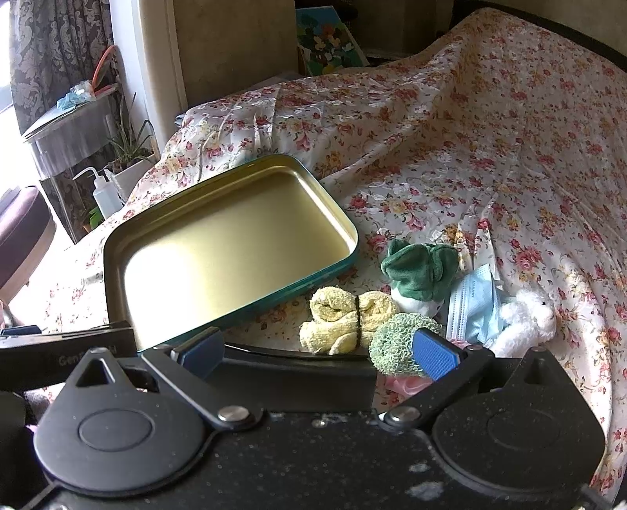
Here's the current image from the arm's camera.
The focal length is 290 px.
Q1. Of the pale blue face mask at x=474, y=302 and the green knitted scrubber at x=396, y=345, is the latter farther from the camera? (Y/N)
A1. N

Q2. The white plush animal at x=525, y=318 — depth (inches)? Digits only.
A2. 9.0

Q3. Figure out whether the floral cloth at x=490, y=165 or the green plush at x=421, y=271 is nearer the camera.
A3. green plush

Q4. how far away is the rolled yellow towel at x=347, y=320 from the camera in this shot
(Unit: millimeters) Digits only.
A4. 257

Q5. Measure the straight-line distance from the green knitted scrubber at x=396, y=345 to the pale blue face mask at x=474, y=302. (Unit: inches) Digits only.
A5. 4.2

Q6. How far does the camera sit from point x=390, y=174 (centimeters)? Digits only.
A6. 44.2

